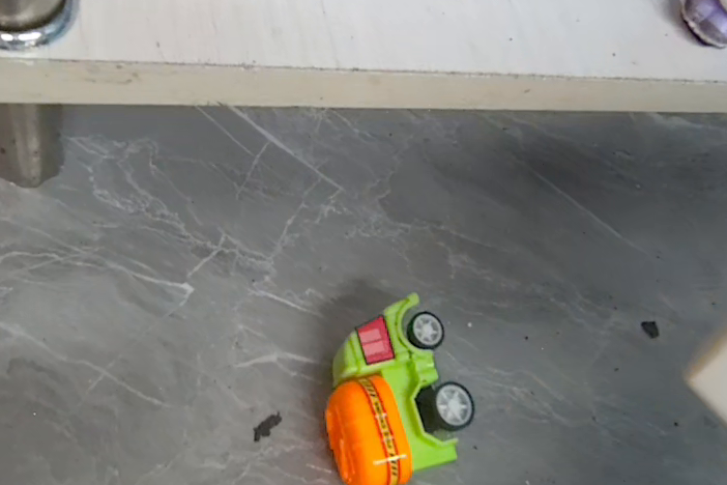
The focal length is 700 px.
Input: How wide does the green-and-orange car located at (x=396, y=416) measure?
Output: My estimate is 3.5cm.
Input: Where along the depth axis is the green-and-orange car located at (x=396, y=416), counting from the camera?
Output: Roughly 19.6cm from the viewpoint.
